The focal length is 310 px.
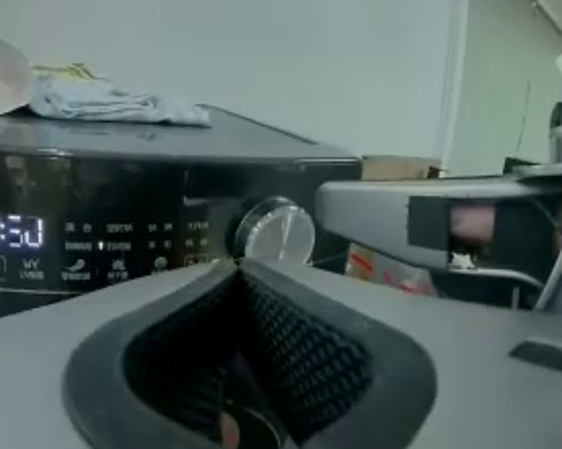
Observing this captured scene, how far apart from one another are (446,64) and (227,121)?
1626 mm

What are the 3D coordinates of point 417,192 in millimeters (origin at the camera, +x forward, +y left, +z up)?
(118, -53, 10)

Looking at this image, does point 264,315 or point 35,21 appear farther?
point 35,21

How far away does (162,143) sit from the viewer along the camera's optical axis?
0.690ft

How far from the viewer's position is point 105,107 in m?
0.250

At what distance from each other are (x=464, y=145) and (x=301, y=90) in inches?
61.87

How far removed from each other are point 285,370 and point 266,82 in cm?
100.4

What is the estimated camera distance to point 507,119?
241.8 centimetres

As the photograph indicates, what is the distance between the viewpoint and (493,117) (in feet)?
7.258

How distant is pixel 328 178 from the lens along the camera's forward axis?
10.47 inches

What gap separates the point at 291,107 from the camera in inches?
41.51

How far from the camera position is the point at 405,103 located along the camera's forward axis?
4.545ft

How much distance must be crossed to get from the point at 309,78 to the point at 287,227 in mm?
970

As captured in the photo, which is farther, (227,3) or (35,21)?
(227,3)

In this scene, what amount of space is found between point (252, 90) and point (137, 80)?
1.244 feet

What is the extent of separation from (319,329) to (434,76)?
1.761 m

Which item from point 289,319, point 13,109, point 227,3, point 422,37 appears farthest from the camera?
point 422,37

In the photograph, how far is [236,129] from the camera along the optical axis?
0.343 metres

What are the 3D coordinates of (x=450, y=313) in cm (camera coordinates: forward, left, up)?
(8.3, -4.5, -2.5)

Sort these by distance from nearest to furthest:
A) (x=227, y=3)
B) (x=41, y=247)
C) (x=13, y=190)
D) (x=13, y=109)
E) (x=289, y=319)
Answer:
(x=289, y=319) → (x=13, y=190) → (x=41, y=247) → (x=13, y=109) → (x=227, y=3)

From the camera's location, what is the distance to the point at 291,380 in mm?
98

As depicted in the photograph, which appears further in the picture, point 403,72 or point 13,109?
point 403,72

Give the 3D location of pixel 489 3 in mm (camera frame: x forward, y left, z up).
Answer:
(1722, -1641, 1469)
